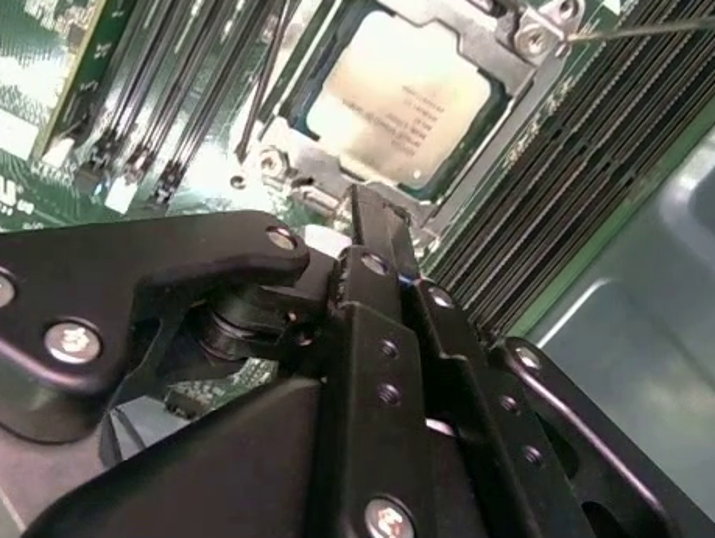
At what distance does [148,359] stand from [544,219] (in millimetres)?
152

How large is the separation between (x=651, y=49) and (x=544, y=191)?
0.170 ft

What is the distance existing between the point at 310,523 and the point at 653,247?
0.570 ft

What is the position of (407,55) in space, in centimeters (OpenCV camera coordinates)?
(1.4, -6.1, 17.5)

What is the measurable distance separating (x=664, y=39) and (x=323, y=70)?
0.334 ft

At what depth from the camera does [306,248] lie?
0.120 meters

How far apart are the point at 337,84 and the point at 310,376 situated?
106 millimetres

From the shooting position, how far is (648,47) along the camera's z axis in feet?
0.610

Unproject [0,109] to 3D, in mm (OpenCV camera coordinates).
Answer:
(-109, -48, 180)

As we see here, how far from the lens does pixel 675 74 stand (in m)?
0.188

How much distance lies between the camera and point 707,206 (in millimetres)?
195

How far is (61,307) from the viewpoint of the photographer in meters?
0.071

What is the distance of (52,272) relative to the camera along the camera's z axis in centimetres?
7.5

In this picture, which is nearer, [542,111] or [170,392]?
[542,111]

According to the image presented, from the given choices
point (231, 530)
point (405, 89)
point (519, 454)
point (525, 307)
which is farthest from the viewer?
point (525, 307)

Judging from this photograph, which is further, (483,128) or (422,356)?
(483,128)

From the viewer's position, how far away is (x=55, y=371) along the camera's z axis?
2.49 inches

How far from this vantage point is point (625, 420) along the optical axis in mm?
183

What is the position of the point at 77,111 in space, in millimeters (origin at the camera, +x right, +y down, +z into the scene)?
(-78, -44, 166)

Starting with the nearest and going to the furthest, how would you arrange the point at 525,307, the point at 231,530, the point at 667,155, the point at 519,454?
the point at 231,530 < the point at 519,454 < the point at 667,155 < the point at 525,307

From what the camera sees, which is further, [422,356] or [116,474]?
[422,356]

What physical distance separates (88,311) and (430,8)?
5.31 inches

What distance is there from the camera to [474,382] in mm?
99
